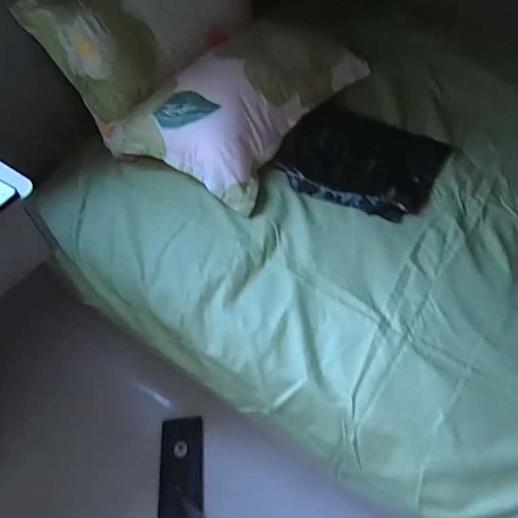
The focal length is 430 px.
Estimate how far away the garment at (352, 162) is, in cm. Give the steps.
Edge pixels: (284, 137), (431, 189)
Physical size: about 39.6 cm
Apparent size = sqrt((431 - 284)^2 + (189 - 137)^2) = 156 px
Distance = focal length * physical size / apparent size = 430 * 39.6 / 156 = 109.2 cm
